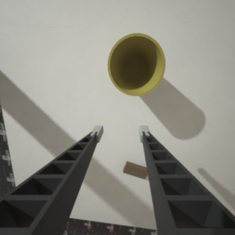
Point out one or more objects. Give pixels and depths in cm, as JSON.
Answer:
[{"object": "cup", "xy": [136, 65], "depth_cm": 22.8}, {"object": "block", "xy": [135, 170], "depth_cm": 30.2}]

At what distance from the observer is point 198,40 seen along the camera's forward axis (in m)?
0.206

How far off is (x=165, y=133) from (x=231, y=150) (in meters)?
0.177

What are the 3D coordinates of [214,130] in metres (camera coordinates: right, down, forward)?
(0.230, 0.032, 0.260)

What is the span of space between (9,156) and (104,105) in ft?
4.573

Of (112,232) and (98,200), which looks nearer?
(98,200)

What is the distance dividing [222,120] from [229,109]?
0.029 meters

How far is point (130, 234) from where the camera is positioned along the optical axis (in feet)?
4.796

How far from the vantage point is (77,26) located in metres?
0.222

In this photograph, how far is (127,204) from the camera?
0.369 metres

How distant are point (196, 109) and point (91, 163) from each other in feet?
0.959

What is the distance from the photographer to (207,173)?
0.989ft

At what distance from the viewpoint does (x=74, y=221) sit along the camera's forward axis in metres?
1.459

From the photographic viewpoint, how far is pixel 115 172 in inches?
12.97

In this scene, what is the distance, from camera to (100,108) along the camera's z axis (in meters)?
0.271

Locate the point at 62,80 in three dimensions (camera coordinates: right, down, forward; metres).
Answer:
(-0.112, -0.079, 0.258)
